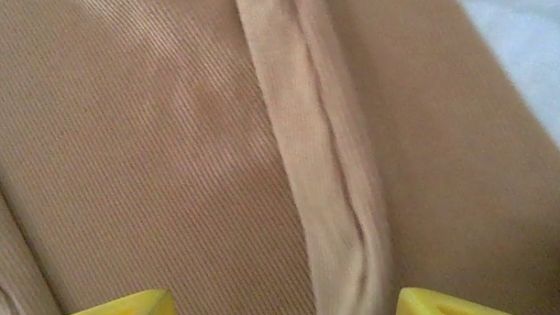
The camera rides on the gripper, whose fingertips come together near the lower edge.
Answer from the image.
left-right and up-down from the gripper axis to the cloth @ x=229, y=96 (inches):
left: 0.7 / up: 1.0
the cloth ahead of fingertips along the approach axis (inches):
2.7
